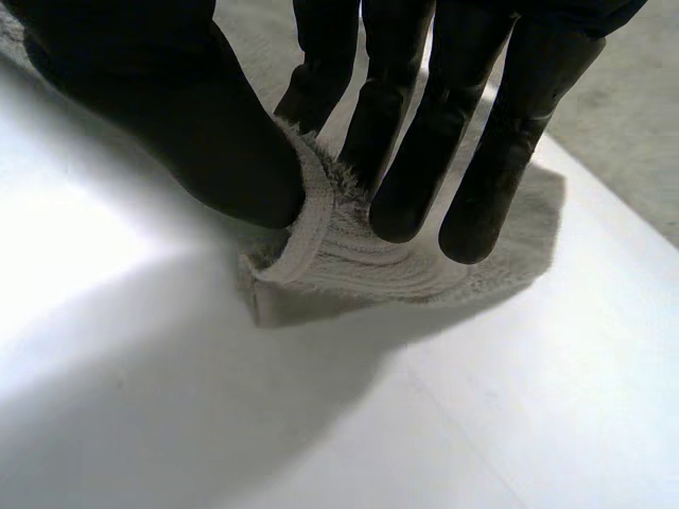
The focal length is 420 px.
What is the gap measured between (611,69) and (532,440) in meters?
0.55

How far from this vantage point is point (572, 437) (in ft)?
0.68

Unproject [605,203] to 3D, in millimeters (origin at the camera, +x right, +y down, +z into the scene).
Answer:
(335, -60, 515)

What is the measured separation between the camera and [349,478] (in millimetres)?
144

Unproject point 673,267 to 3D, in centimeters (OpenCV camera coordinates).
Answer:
(38.7, 1.9, 47.4)

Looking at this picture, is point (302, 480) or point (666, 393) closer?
point (302, 480)

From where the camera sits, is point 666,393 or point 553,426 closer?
point 553,426

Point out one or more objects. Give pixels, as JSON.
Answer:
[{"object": "upturned hem", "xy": [308, 228]}]

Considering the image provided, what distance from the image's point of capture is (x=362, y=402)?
0.16 m

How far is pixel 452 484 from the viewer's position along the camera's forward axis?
0.531ft

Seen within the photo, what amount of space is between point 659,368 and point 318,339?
266mm

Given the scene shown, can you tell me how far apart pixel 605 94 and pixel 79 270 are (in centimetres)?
64.4

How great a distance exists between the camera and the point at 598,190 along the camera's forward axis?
54.2 centimetres

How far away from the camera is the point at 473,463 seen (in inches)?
6.77

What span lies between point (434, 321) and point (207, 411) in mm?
123

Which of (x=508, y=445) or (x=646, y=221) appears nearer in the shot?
(x=508, y=445)

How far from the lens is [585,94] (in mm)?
567

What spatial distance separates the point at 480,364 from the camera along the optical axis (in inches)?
8.31
